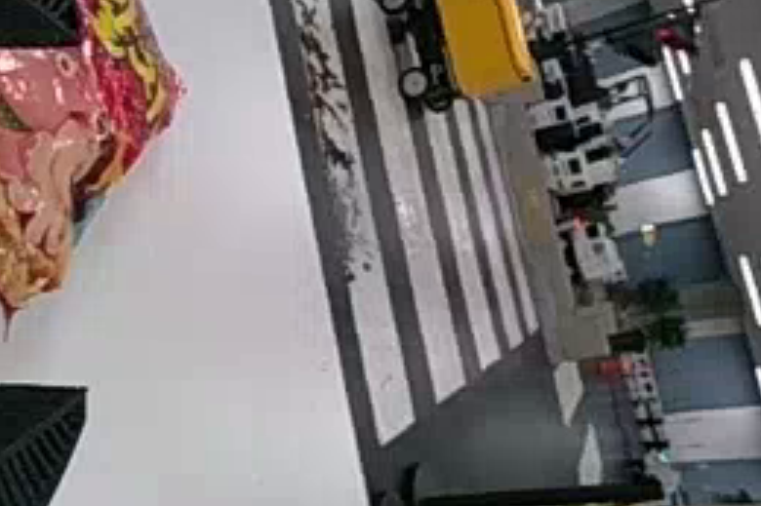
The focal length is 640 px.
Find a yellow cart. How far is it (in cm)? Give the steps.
Position in the image: (455, 13)
Edge pixels: (415, 46), (519, 16)
Apparent size = √((519 − 415)² + (46 − 16)²) = 108 px
True size ≈ 60.4 cm
Depth = focal length × true size ÷ apparent size = 640 × 60.4 ÷ 108 = 357.9 cm
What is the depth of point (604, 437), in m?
8.620
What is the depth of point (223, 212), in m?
0.463
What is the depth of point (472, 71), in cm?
362.5
